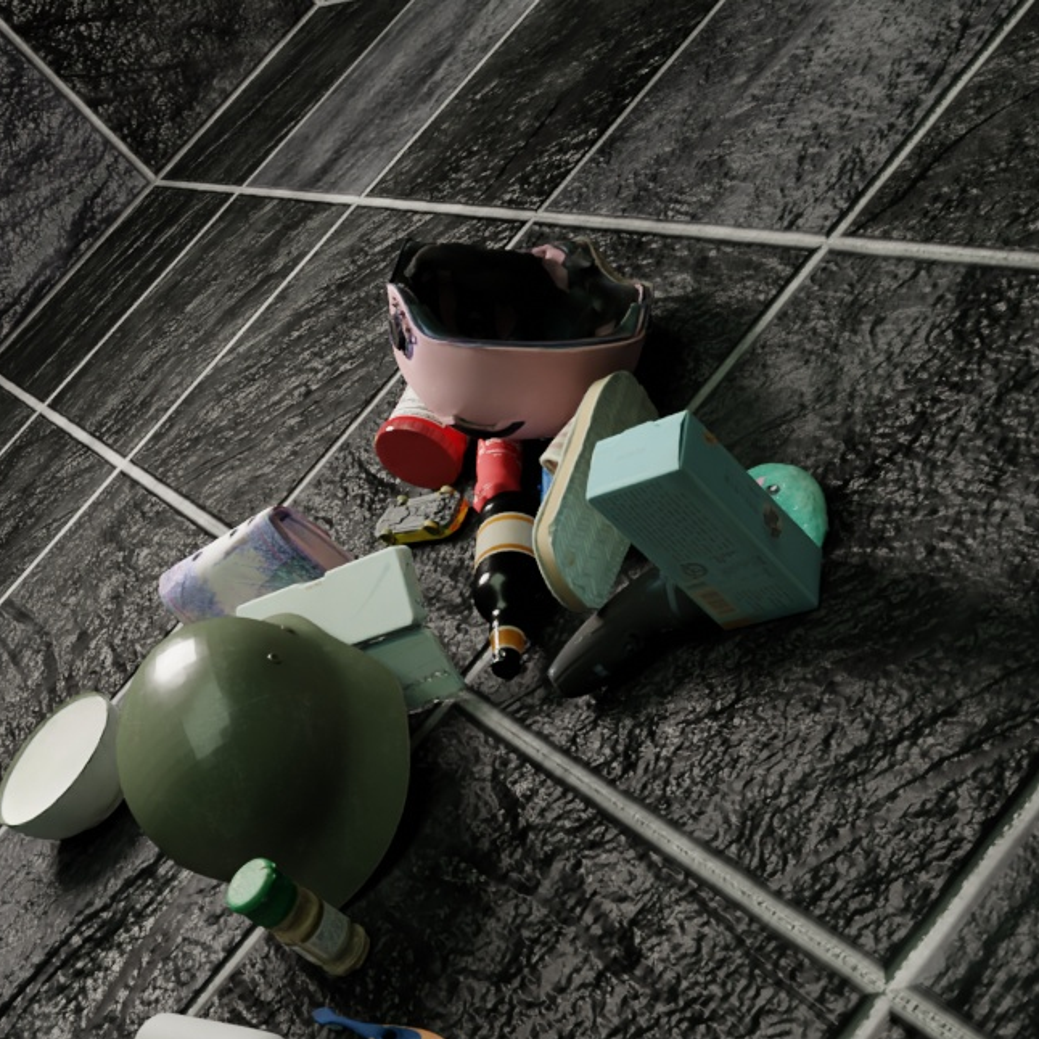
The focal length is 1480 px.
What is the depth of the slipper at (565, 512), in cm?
112.8
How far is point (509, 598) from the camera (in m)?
1.15
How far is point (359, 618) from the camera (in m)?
1.20
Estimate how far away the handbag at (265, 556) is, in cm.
139.0
